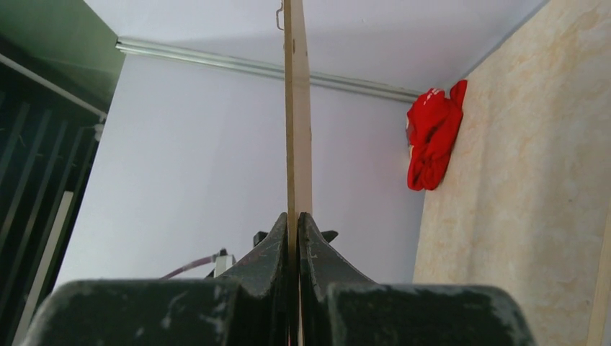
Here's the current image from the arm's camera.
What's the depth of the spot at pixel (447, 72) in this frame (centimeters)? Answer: 74.9 cm.
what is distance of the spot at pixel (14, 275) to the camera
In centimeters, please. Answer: 202.6 cm.
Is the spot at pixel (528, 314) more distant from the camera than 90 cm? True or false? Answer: False.
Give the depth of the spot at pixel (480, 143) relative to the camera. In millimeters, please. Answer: 573 mm.
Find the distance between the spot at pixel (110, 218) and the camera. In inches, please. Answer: 33.4 in.
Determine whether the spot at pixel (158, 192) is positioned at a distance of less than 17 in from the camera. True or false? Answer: False.
